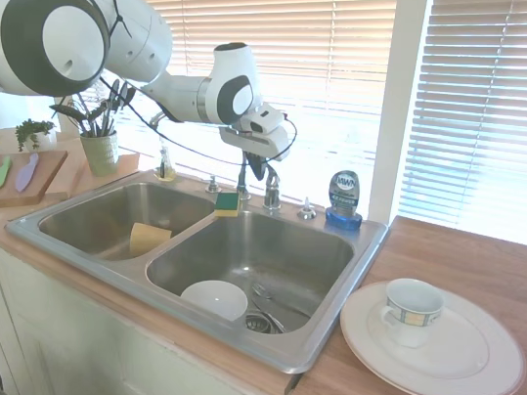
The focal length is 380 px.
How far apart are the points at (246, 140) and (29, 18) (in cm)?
58.9
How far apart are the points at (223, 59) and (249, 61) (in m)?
0.057
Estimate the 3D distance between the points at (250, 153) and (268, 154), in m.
0.073
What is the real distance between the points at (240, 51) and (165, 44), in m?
0.235
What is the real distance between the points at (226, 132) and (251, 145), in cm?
8.4
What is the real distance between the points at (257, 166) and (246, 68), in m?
0.253
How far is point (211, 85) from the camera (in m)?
0.716
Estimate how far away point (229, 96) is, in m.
0.709
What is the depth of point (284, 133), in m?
0.829
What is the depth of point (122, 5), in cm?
47.0
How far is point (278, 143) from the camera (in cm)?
82.2
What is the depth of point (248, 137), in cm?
88.1
